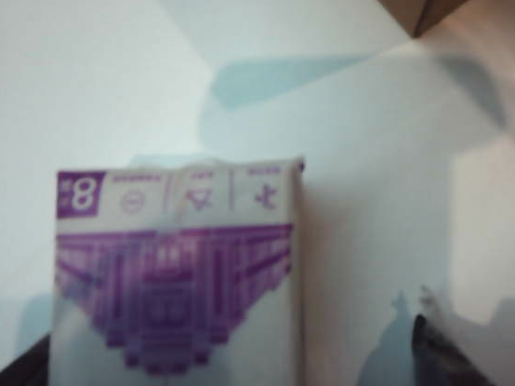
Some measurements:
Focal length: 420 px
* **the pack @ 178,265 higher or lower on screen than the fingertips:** higher
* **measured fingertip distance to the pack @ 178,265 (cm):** 2.6
